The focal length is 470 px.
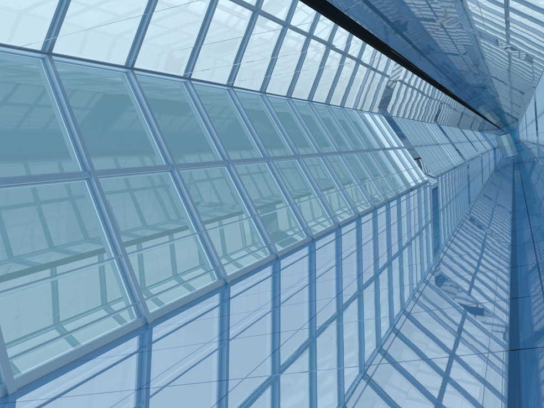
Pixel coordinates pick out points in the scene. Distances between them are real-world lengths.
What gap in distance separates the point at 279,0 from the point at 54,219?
53498 millimetres

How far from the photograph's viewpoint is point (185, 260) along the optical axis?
45.8 m

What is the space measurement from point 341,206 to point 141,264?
24.3 m

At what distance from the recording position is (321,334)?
4.36m

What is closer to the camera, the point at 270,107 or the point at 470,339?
the point at 470,339

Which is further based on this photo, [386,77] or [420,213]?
[386,77]

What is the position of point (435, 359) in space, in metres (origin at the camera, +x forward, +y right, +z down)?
(3.18, 0.97, 0.88)

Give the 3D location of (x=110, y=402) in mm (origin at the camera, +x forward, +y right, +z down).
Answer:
(4197, -1227, 1434)

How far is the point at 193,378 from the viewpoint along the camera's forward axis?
13.7 ft

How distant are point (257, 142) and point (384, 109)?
1407 centimetres

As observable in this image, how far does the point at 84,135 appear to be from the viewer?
170 feet

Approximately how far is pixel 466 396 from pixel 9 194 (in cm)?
6039

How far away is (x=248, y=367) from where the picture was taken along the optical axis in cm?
406

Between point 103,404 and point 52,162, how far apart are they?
180 feet

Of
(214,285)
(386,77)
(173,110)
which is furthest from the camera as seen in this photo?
(173,110)

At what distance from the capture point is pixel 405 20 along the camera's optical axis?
8.28 meters

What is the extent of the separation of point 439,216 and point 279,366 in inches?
278

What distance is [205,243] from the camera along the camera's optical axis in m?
9.08

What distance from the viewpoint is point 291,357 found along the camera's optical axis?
398 centimetres

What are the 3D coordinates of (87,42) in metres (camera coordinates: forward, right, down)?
(7.19, -2.99, -2.52)

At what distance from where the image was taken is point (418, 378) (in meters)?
3.00

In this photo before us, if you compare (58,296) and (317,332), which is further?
(58,296)

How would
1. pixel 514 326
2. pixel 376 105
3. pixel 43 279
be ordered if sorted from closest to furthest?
pixel 514 326 < pixel 43 279 < pixel 376 105
